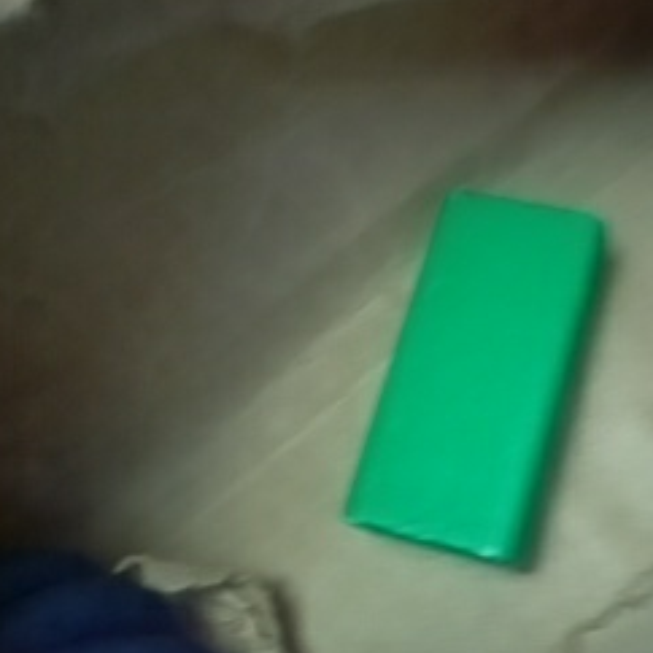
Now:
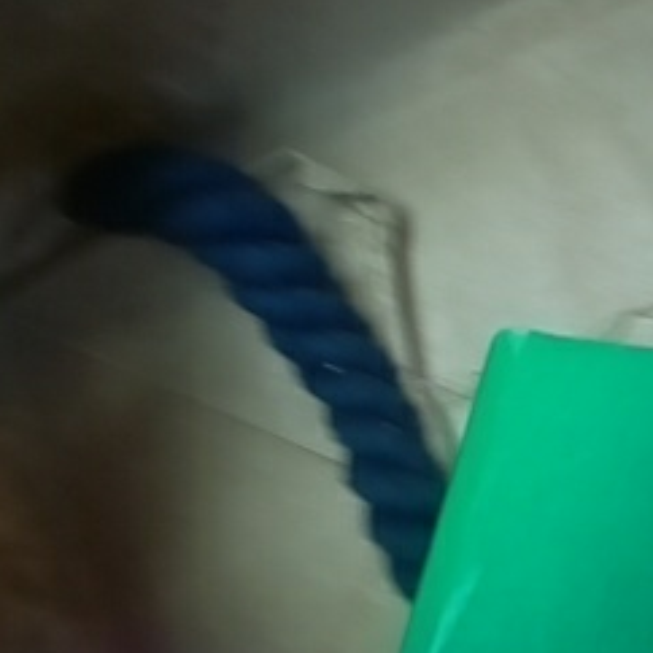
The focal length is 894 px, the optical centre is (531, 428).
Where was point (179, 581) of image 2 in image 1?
out of view
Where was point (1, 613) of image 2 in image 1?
out of view
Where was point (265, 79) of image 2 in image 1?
[82, 483]
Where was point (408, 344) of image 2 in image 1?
out of view
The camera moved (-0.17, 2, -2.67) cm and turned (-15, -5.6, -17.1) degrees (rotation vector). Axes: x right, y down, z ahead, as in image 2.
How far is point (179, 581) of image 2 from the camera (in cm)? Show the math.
In image 1: out of view, so can't triangulate
Estimated depth ~ 18.4 cm
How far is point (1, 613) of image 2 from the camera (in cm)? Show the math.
In image 1: out of view, so can't triangulate
Estimated depth ~ 18.8 cm
